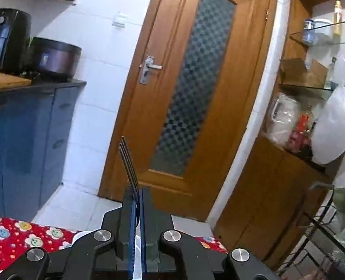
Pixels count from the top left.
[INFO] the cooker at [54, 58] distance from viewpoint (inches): 37.8
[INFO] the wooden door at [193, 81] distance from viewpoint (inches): 54.2
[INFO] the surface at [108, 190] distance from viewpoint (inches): 59.5
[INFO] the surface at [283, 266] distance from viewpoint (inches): 26.4
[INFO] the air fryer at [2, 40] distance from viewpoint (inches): 23.4
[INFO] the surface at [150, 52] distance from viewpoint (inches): 50.4
